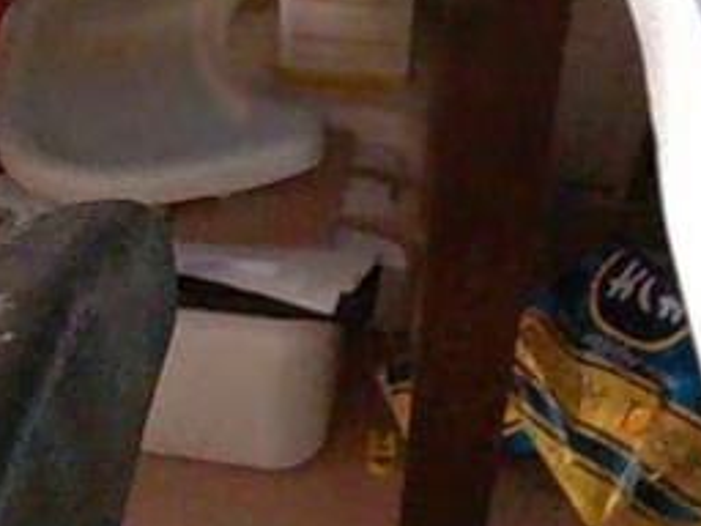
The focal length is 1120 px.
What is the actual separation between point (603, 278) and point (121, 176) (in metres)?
0.411

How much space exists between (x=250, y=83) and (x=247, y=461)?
0.346m

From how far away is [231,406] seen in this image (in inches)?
38.87

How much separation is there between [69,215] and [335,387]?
39.52 inches

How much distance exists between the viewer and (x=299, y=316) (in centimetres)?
91.6

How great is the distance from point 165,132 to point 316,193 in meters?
0.140

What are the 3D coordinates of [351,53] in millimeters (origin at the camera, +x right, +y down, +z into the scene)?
(2, -196, 1026)

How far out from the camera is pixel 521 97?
539 millimetres

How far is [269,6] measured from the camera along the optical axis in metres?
1.100

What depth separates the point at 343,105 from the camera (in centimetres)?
103.0

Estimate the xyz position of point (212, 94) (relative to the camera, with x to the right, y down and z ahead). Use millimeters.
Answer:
(-125, -153, 1003)

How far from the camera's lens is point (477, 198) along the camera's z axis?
1.911 ft

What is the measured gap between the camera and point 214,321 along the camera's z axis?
92.2 cm

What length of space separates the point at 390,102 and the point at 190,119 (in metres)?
0.190

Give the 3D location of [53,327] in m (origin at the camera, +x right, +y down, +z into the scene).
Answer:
(-0.020, 0.004, 0.076)

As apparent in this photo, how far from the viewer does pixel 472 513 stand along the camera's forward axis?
0.760 metres

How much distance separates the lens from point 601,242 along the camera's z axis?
106.2cm

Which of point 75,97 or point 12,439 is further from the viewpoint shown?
point 75,97

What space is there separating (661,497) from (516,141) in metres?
0.398
